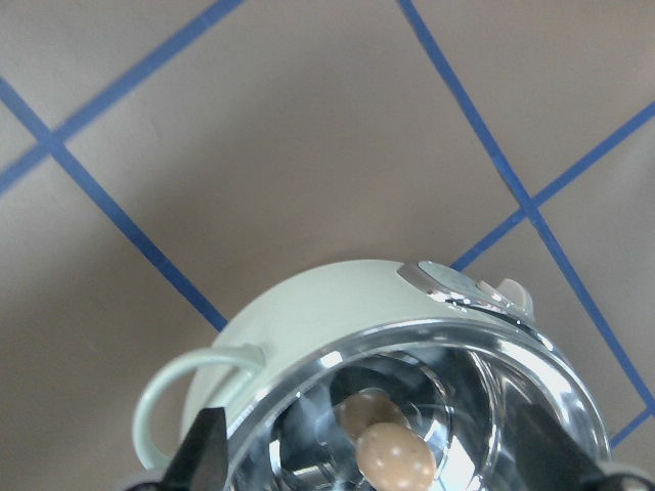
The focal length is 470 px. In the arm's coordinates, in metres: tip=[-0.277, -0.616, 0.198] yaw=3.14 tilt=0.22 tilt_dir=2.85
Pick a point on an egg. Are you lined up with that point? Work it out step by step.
Egg: pixel (394, 457)
Spot straight below the gripper: (323, 339)
Gap right in the picture: about 0.046 m
Gap up in the picture: about -0.085 m
Picture right, in the arm's axes = (cos(yaw), sin(yaw)) = (cos(3.14), sin(3.14)) = (-1.000, 0.002)
Picture up, in the arm's axes = (-sin(yaw), cos(yaw)) = (-0.002, -1.000)
Move = gap right * picture right + gap up * picture up = 0.046 * (-1.000, 0.002) + (-0.085) * (-0.002, -1.000) = (-0.046, 0.085) m
Goal = tip + move = (-0.277, -0.616) + (-0.046, 0.085) = (-0.323, -0.531) m
Distance to move = sqrt((-0.046)^2 + 0.085^2) = 0.097 m
Lined up (within 0.02 m)? 0.097 >= 0.02, so no
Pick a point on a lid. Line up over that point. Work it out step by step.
Lid: pixel (407, 404)
Spot straight below the gripper: (323, 339)
Gap right in the picture: about 0.074 m
Gap up in the picture: about -0.080 m
Picture right, in the arm's axes = (cos(yaw), sin(yaw)) = (cos(3.14), sin(3.14)) = (-1.000, 0.002)
Picture up, in the arm's axes = (-sin(yaw), cos(yaw)) = (-0.002, -1.000)
Move = gap right * picture right + gap up * picture up = 0.074 * (-1.000, 0.002) + (-0.080) * (-0.002, -1.000) = (-0.074, 0.080) m
Goal = tip + move = (-0.277, -0.616) + (-0.074, 0.080) = (-0.351, -0.536) m
Distance to move = sqrt((-0.074)^2 + 0.080^2) = 0.109 m
Lined up to begin with (within 0.02 m)? 0.109 >= 0.02, so no
